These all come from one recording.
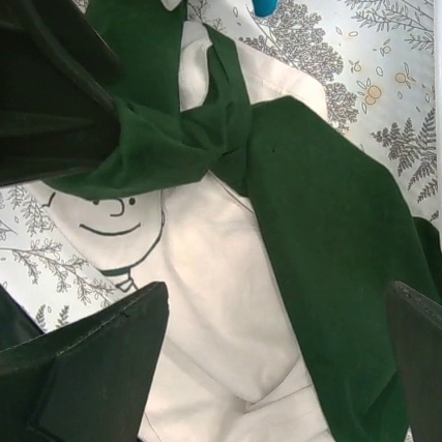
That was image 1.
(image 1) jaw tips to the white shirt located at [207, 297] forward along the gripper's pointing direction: 6.6 centimetres.
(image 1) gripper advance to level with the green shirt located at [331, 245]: 9.0 centimetres.
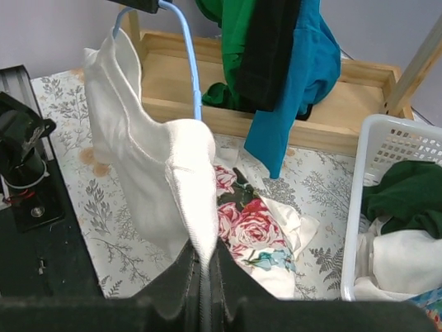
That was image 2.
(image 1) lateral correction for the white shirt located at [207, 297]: Left.
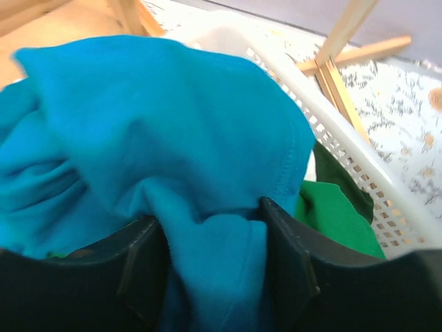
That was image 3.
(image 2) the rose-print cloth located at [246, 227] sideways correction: 5.0 centimetres to the right.
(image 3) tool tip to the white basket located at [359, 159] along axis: 8.5 centimetres.
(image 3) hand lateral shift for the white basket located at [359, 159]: 12.8 centimetres to the right.
